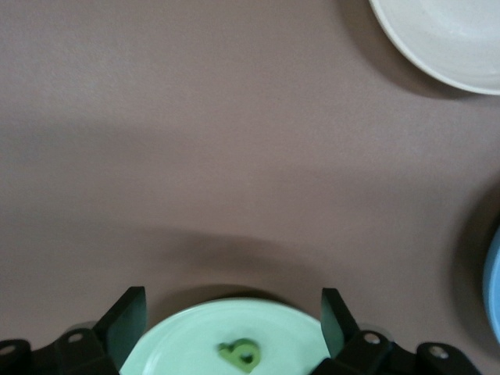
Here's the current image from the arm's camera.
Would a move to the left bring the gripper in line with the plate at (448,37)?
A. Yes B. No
B
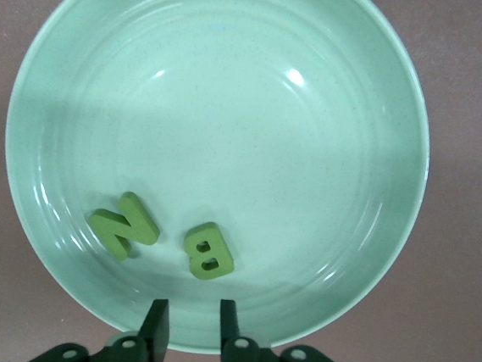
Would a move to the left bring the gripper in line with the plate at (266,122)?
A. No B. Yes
A
